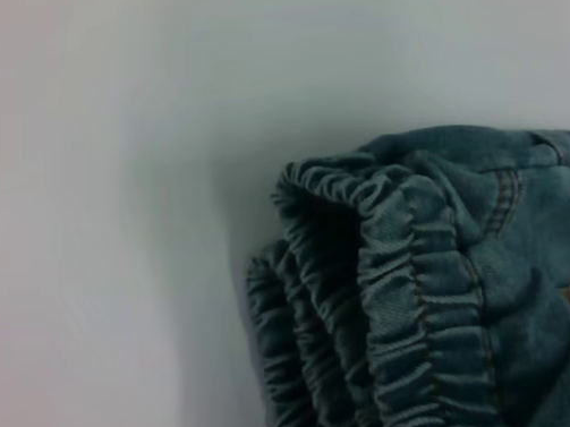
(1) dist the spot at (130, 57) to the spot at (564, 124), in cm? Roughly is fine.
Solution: ~23 centimetres
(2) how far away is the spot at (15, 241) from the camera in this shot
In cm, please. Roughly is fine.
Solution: ~18 centimetres
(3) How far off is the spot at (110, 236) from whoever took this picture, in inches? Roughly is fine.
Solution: ~8 inches
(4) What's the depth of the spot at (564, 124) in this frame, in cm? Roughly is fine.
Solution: ~35 centimetres
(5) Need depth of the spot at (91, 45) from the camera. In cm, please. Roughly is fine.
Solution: ~22 centimetres
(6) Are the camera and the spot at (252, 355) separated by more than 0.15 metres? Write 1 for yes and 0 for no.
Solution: 1
